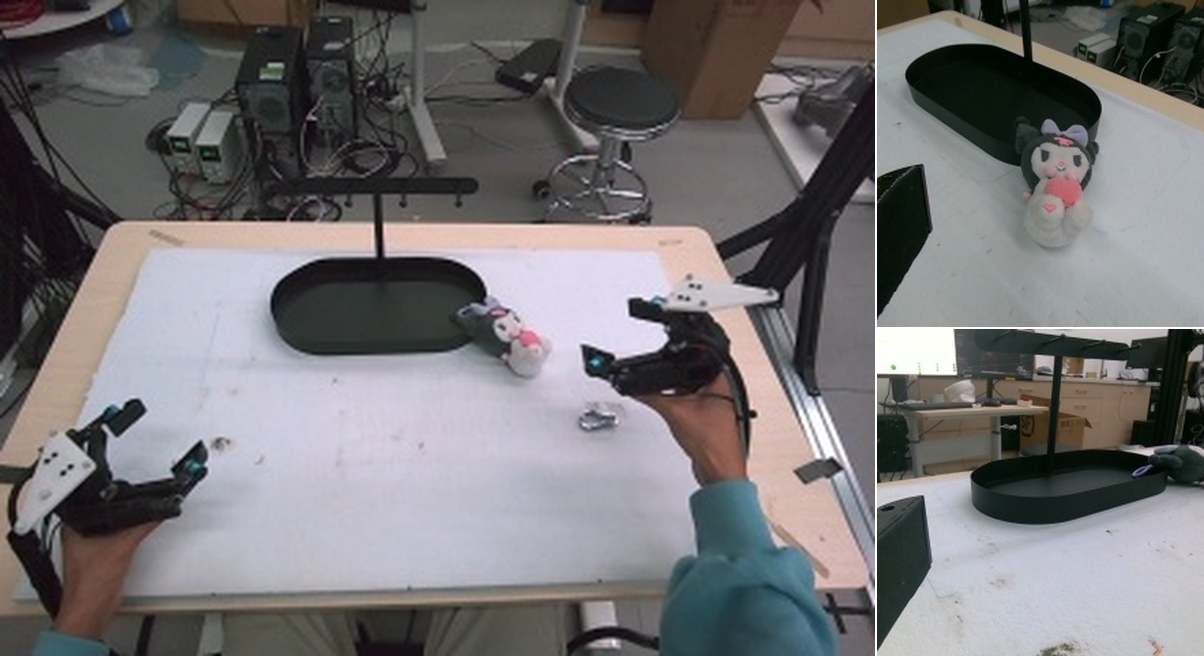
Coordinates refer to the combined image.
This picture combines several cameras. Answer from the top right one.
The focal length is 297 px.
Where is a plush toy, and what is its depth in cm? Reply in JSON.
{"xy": [1056, 179], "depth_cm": 23.4}
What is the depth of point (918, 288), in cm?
22.6
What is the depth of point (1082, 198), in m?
0.230
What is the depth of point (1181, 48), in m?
1.520
